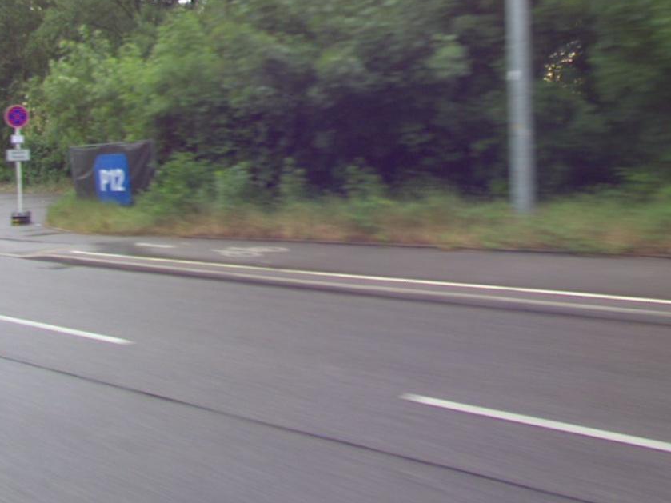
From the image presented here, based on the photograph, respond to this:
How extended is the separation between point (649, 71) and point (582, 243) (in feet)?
9.13

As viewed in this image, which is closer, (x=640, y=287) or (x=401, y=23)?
(x=640, y=287)

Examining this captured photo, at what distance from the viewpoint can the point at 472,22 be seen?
44.7 ft

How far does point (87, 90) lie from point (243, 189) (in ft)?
31.4

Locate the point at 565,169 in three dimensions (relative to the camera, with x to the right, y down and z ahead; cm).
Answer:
(394, -138, 1365)

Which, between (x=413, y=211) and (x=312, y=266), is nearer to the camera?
(x=312, y=266)

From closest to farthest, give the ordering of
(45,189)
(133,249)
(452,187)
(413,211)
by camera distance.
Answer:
(413,211) → (452,187) → (133,249) → (45,189)

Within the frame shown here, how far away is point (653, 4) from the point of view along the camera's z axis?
11.2 m

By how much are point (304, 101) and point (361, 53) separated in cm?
142

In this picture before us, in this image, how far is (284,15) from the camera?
49.5 ft

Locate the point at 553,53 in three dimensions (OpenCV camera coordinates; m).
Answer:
(3.94, -3.48, 14.19)

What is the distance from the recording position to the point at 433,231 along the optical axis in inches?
495

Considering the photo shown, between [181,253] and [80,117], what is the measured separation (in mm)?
11328

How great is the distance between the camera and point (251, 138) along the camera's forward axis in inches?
685

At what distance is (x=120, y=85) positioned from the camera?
69.1 feet

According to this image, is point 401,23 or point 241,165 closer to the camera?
point 401,23

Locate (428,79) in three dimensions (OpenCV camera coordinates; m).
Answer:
(1.63, -2.93, 13.82)

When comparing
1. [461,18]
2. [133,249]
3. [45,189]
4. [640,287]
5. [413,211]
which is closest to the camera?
[640,287]

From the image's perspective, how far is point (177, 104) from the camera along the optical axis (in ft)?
62.4

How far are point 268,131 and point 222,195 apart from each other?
1.69 meters

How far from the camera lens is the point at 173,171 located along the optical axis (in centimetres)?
1927

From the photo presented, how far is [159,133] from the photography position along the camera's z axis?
19.5m

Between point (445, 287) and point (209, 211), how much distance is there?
7831mm
